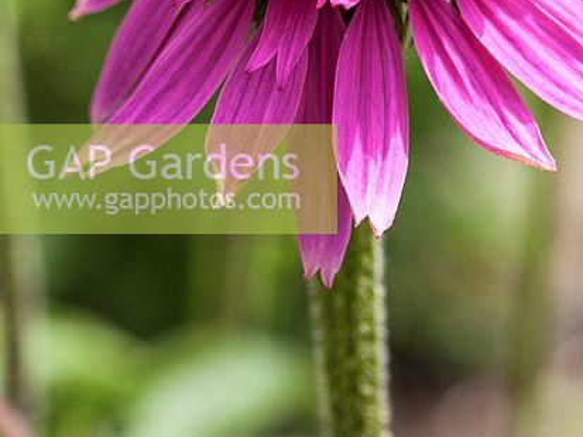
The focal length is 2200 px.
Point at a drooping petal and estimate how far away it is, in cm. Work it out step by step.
Position in the image: (321, 112)
Endpoints: (323, 10), (329, 286)
Span in pixels = √((329 − 323)² + (286 − 10)²) = 276 px
True span ≈ 3.2 cm
Distance = focal length × true span / span in pixels = 2200 × 3.2 / 276 = 25.5 cm
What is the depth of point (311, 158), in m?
0.256
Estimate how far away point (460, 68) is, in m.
0.255
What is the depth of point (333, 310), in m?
0.267
